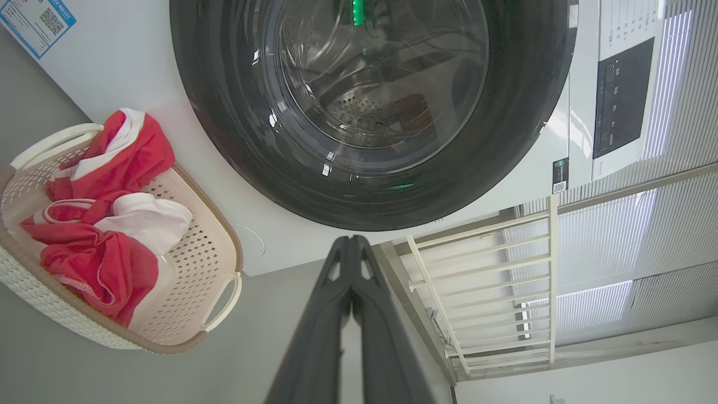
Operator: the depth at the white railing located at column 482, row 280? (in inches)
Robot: 81 in
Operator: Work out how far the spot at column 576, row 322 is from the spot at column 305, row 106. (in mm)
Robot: 2966 mm
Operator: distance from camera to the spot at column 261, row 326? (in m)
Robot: 0.68 m
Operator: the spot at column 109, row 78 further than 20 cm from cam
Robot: yes
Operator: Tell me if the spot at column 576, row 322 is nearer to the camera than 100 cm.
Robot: no
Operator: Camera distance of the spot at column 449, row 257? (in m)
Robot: 1.96 m
